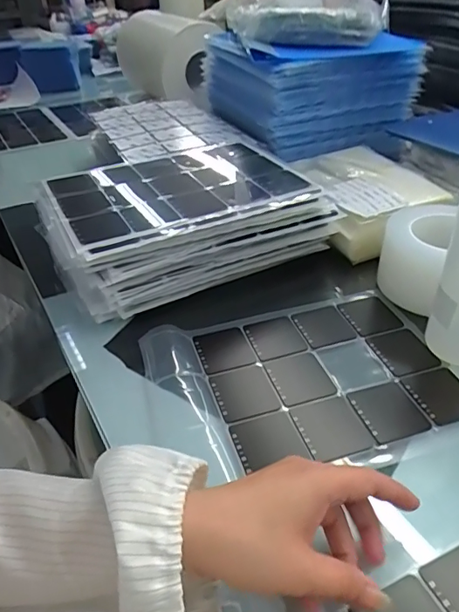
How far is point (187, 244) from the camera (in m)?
0.532
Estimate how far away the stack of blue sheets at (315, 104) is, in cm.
80.7
